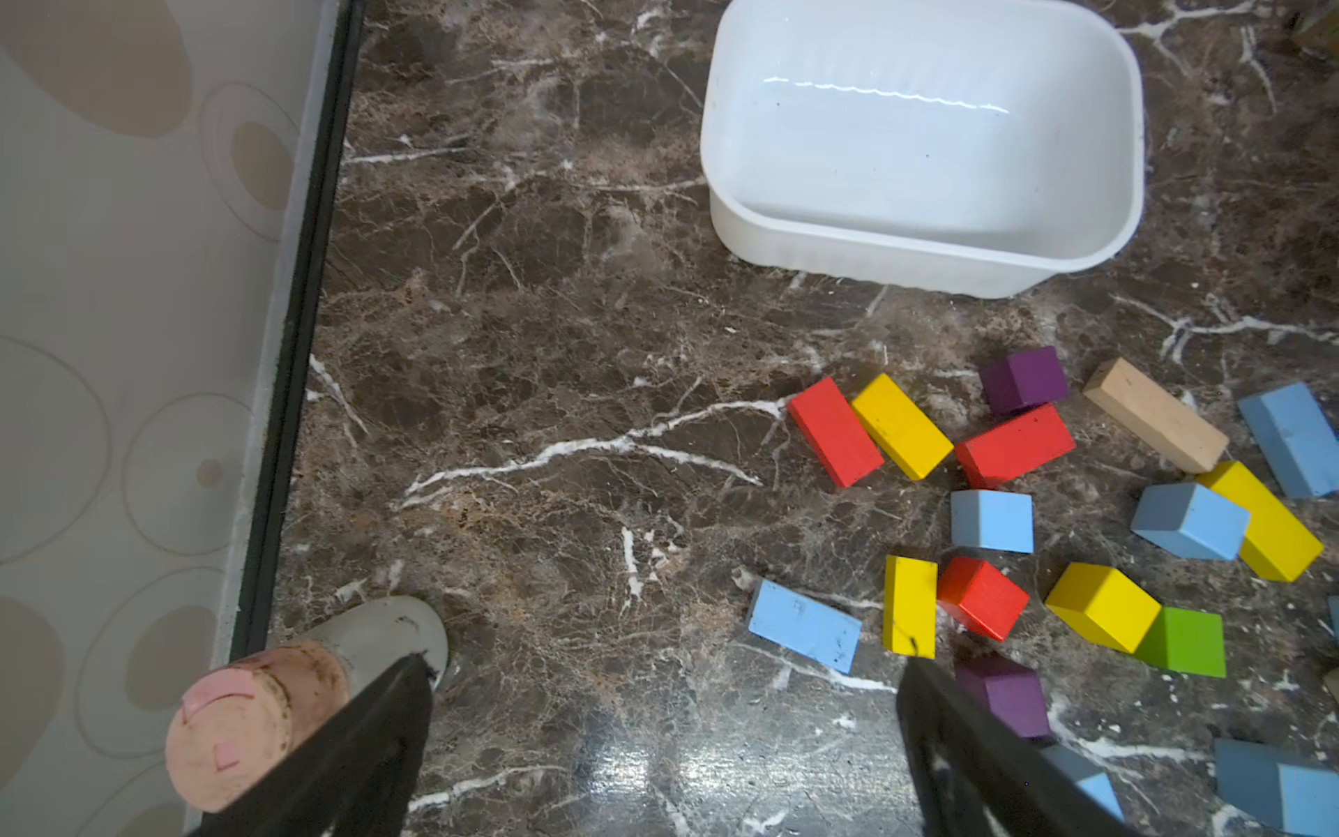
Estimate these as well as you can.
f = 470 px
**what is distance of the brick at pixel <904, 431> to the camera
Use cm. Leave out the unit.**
28.5

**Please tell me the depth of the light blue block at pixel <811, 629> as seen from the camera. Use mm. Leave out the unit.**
267

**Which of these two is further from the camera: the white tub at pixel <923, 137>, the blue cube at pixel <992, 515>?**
white tub

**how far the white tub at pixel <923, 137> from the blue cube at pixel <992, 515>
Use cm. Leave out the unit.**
24.9

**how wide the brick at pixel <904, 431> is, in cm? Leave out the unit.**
3.3

